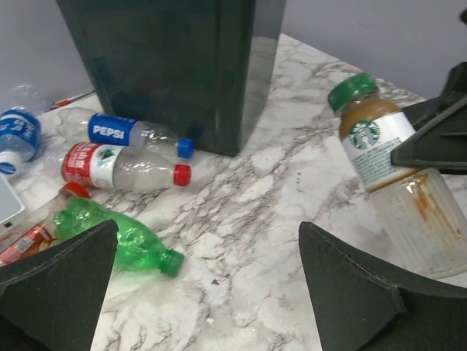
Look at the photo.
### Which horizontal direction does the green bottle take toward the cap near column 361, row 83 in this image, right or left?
right

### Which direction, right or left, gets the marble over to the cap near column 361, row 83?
right

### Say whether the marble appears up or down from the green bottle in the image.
down

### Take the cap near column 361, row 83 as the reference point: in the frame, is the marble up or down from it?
down

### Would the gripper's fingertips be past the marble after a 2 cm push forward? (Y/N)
N

